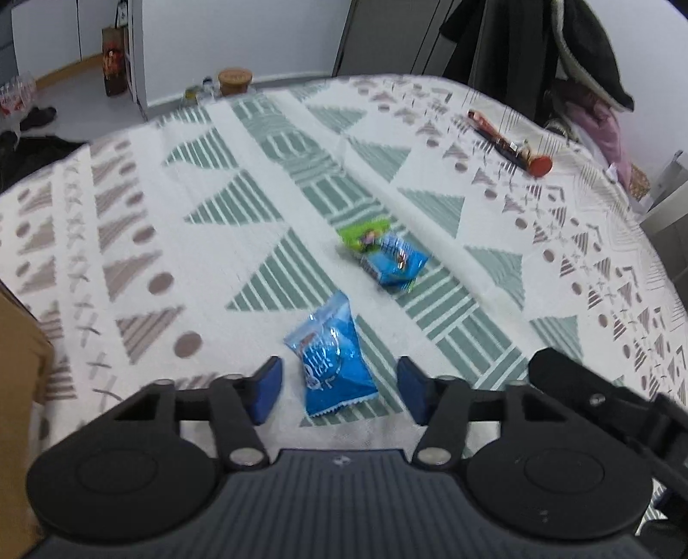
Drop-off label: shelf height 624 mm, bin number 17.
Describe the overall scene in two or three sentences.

Two small shiny packets, one blue and one blue and green, lie on a pale cloth printed with green and brown shapes. A black gripper is at the bottom of the view, and a long object with an orange end lies farther back on the cloth. Dark clothing and a white wall are visible in the background.

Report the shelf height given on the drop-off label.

624 mm

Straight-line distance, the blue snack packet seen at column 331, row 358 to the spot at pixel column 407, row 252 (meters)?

Roughly 0.099 metres.

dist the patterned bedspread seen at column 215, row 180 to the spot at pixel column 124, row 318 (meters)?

Around 0.142 metres, point to point.

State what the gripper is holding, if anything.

The gripper does not appear to be holding anything.

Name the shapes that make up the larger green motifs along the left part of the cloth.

Striped triangles

